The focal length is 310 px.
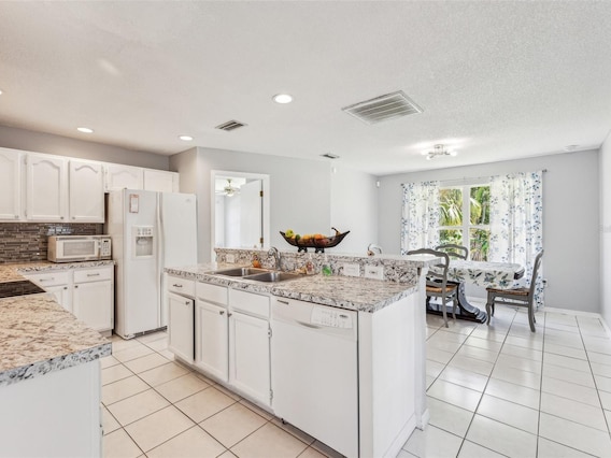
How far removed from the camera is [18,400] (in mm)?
840

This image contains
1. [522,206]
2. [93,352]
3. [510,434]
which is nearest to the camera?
[93,352]

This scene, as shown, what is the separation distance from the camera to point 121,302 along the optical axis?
3531mm

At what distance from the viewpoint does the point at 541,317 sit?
461 cm

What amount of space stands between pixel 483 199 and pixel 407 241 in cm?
152

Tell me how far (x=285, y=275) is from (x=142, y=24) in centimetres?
192

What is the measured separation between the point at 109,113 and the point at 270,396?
2847 millimetres

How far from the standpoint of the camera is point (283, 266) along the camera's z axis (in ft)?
9.06

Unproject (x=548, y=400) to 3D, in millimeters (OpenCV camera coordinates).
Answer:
(1787, 1269, 2405)

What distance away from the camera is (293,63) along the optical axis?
2.09 meters

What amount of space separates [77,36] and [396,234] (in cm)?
591

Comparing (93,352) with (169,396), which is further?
(169,396)

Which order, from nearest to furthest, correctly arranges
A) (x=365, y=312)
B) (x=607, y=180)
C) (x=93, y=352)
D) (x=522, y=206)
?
(x=93, y=352), (x=365, y=312), (x=607, y=180), (x=522, y=206)

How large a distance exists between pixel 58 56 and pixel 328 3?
174 cm

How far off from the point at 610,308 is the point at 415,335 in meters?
3.35

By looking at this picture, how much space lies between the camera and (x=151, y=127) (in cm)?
331

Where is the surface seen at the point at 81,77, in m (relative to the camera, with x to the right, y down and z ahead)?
(-1.64, -1.10, 2.22)

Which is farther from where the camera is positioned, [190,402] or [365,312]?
[190,402]

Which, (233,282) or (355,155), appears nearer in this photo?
(233,282)

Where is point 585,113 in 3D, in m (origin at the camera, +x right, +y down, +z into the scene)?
(2.66, -1.10, 3.12)

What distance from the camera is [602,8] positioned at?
1.63 m

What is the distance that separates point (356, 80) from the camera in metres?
2.33

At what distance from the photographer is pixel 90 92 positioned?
8.08 ft
